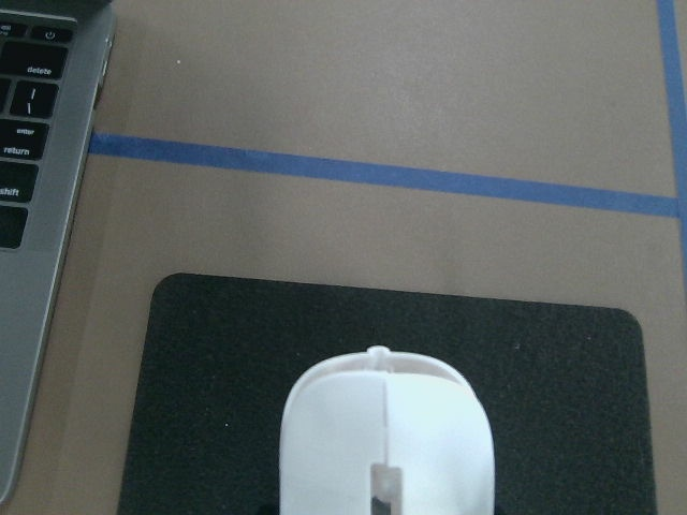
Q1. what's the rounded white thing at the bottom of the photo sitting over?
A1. the black mat

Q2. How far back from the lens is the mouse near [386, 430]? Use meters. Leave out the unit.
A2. 0.121

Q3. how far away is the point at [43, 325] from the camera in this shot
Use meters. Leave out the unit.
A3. 0.188

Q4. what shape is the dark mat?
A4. rectangle with rounded corners

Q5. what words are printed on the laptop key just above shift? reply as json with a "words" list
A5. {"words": ["enter", "return"]}

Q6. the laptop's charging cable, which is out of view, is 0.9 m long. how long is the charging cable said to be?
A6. 0.9 m

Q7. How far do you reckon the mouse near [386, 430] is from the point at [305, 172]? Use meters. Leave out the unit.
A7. 0.132

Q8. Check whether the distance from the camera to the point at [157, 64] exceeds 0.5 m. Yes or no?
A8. no

